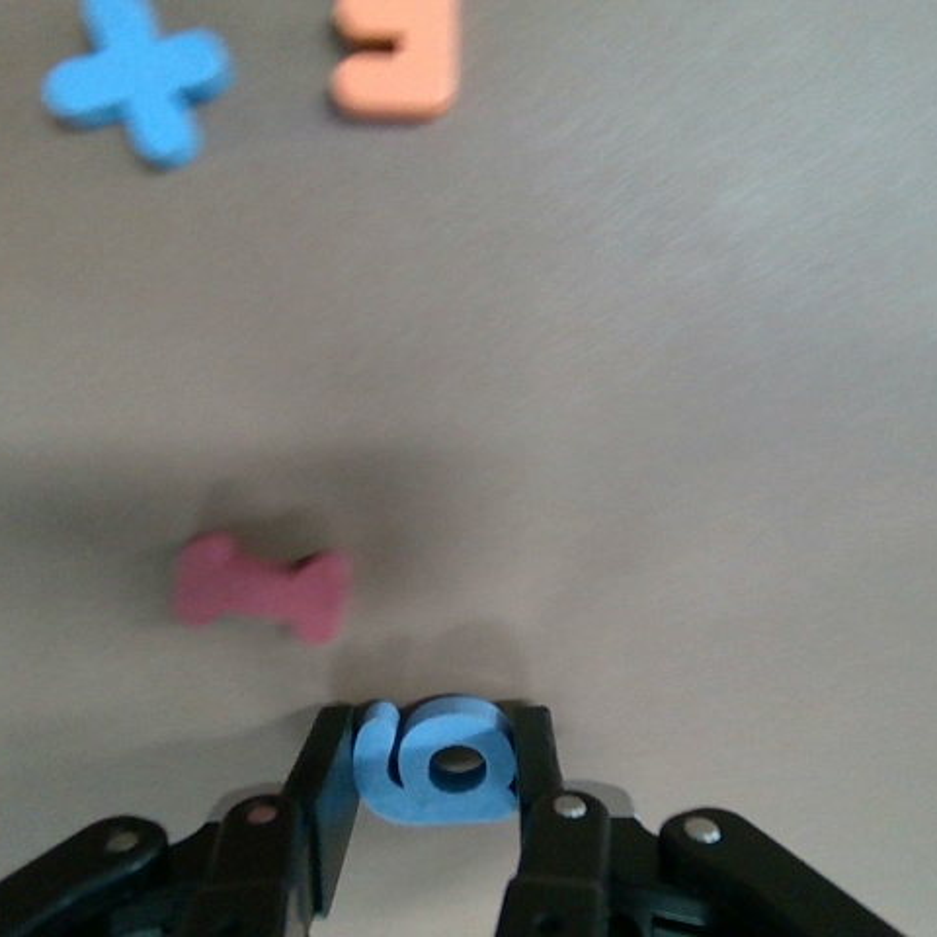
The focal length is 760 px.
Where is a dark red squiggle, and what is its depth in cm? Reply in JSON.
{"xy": [260, 588], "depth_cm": 14.6}
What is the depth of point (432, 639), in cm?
15.8
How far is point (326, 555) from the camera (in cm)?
15.1
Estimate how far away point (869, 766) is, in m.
0.169
